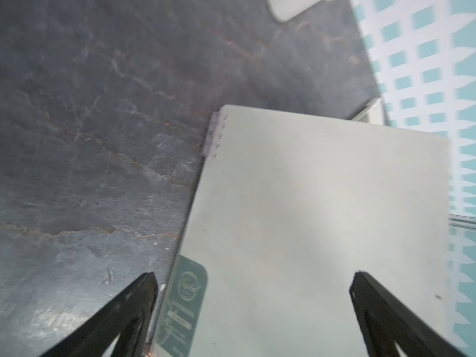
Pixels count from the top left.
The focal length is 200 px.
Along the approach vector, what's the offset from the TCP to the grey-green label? 0.039 metres
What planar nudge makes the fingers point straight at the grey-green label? left: 0.058 metres, down: 0.082 metres
